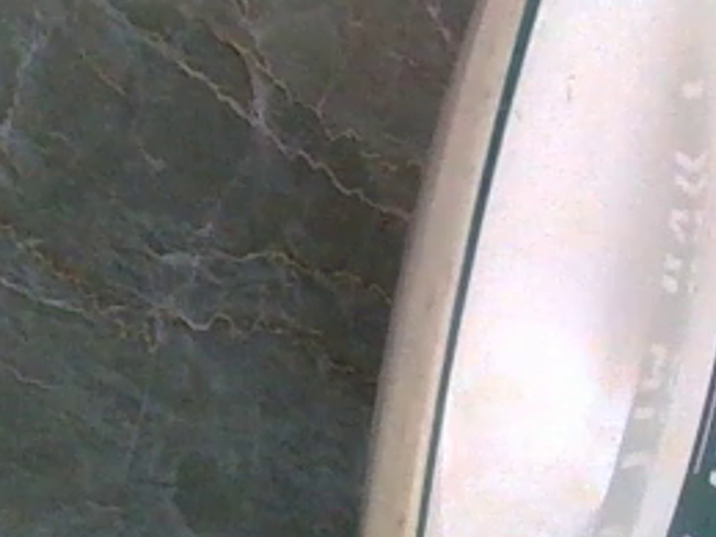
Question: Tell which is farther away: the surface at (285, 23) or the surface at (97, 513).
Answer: The surface at (285, 23).

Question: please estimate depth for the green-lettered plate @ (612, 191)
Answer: Roughly 16.8 centimeters.

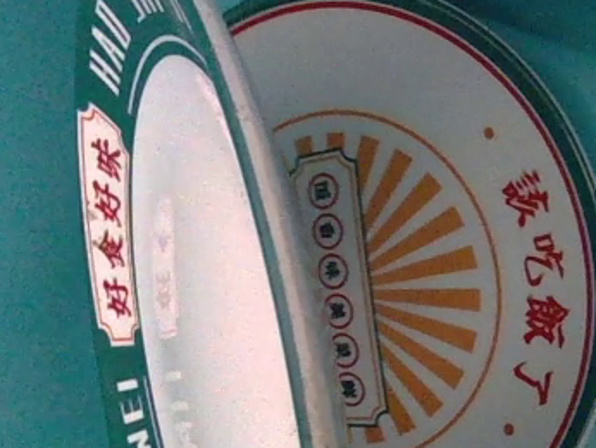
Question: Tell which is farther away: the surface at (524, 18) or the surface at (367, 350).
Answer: The surface at (367, 350).

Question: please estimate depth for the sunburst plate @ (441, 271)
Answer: Roughly 18.9 centimeters.

